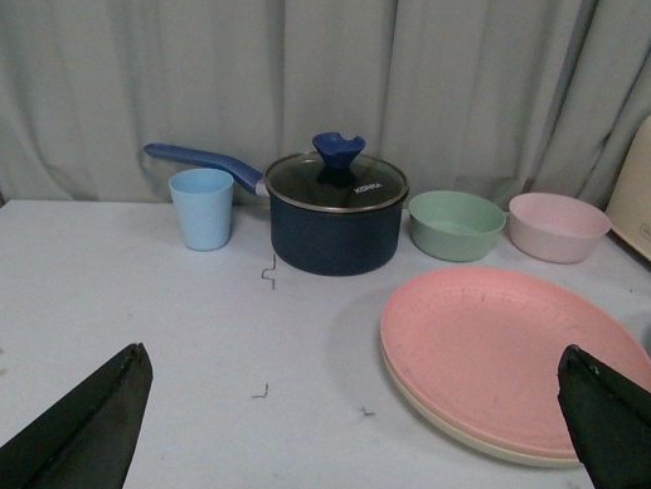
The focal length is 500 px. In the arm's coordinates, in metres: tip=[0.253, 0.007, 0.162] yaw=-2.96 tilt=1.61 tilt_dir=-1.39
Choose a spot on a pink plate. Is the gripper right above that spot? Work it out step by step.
Pink plate: at (500, 353)
Going straight down, the gripper lands: below the image
Offset right in the image ≈ 0.187 m
Offset up in the image ≈ 0.280 m
Image right, in the arm's axes = (cos(yaw), sin(yaw)) = (cos(-2.96), sin(-2.96)) = (-0.984, -0.181)
Image up, in the arm's axes = (-sin(yaw), cos(yaw)) = (0.181, -0.984)
Move = offset right × image right + offset up × image up = 0.187 × (-0.984, -0.181) + 0.280 × (0.181, -0.984) = (-0.133, -0.309) m
Target = tip + move = (0.253, 0.007) + (-0.133, -0.309) = (0.120, -0.302) m
Distance to move = √((-0.133)² + (-0.309)²) = 0.336 m
Lined up (within 0.02 m)? 0.336 ≥ 0.02, so no
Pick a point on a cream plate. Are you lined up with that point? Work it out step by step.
Cream plate: at (487, 441)
Going straight down, the gripper lands: below the image
Offset right in the image ≈ 0.135 m
Offset up in the image ≈ 0.168 m
Image right, in the arm's axes = (cos(yaw), sin(yaw)) = (cos(-2.96), sin(-2.96)) = (-0.984, -0.181)
Image up, in the arm's axes = (-sin(yaw), cos(yaw)) = (0.181, -0.984)
Move = offset right × image right + offset up × image up = 0.135 × (-0.984, -0.181) + 0.168 × (0.181, -0.984) = (-0.102, -0.190) m
Target = tip + move = (0.253, 0.007) + (-0.102, -0.190) = (0.151, -0.183) m
Distance to move = √((-0.102)² + (-0.190)²) = 0.216 m
Lined up (within 0.02 m)? 0.216 ≥ 0.02, so no
